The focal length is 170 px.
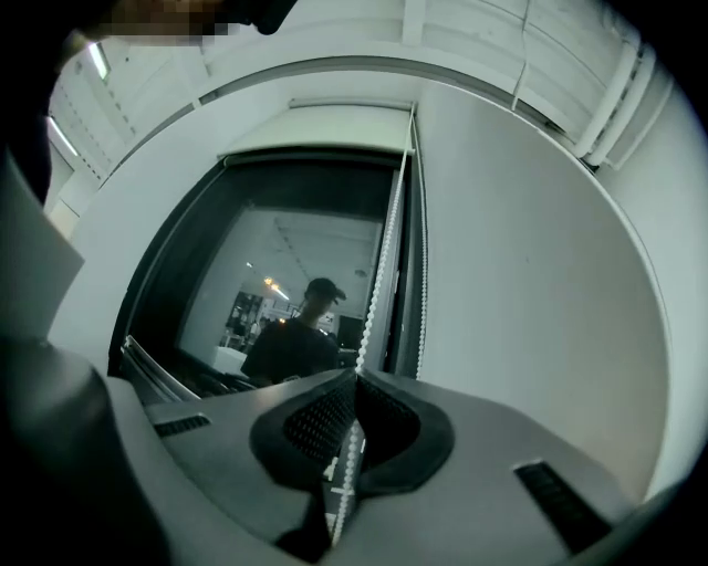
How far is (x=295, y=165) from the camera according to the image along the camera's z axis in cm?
47.7

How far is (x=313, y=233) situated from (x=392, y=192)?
23.2 cm

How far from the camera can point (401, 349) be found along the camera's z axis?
0.714 ft

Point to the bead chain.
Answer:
(375, 292)

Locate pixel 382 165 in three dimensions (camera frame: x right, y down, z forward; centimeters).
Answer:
(8.1, -35.9, 44.8)

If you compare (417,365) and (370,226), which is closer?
(417,365)

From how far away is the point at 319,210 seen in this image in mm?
398

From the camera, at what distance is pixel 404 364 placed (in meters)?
0.211

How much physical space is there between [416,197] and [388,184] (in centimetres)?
13.5

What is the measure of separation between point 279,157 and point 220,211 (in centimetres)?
26.4

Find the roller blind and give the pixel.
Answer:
[332,129]

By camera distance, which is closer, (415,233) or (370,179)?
(415,233)

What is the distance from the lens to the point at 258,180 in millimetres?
453

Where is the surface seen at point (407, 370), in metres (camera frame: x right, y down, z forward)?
(0.071, 0.121, 0.207)

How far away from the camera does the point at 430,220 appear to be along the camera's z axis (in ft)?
1.001

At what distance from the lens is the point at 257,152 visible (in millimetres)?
468

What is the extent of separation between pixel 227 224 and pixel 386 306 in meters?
0.471

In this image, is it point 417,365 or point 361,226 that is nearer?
point 417,365

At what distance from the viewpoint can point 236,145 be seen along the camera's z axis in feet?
1.586
